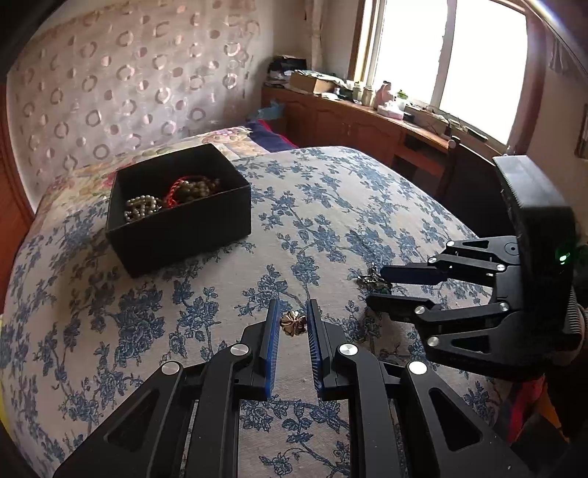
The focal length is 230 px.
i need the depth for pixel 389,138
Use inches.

Around 44.6 inches

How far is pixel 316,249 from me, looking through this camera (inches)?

Around 8.6 inches

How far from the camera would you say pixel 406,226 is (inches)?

Around 10.5 inches

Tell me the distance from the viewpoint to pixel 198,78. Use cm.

Around 139.6 centimetres

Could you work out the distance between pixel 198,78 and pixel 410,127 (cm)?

Around 172.1 centimetres

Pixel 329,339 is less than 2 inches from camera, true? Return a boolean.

False

